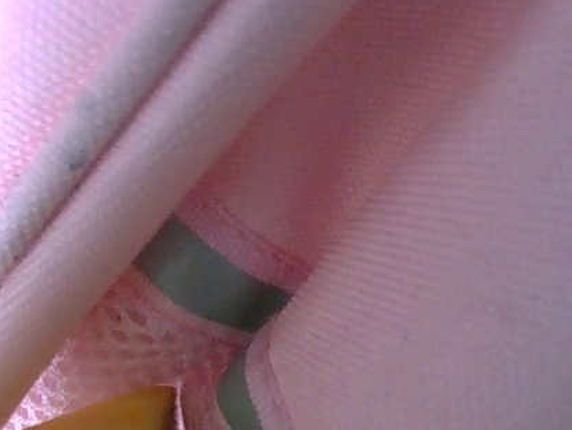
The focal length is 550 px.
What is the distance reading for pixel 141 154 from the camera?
6.9 cm

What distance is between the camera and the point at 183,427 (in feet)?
0.281

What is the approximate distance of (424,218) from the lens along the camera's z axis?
0.070 metres

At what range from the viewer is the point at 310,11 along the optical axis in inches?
2.66

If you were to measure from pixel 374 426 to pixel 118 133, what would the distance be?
49 mm

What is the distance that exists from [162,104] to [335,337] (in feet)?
0.124

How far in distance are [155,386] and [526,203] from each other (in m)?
0.063

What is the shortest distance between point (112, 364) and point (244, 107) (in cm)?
4.7

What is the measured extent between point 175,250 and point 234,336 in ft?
0.056

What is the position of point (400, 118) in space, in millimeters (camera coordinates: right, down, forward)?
(17, -14, 82)

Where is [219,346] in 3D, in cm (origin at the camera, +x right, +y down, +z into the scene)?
(-1.1, 2.1, 8.8)

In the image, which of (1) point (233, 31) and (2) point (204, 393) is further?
(2) point (204, 393)

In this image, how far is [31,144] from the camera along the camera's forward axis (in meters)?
0.073

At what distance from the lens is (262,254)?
3.36 inches

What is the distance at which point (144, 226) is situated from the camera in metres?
0.074

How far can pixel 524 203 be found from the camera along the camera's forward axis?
65mm

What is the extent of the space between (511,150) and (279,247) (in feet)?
0.118

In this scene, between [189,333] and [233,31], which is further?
[189,333]

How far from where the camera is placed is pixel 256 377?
0.076 metres

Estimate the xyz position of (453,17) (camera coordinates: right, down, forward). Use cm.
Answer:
(2.4, -2.9, 8.1)
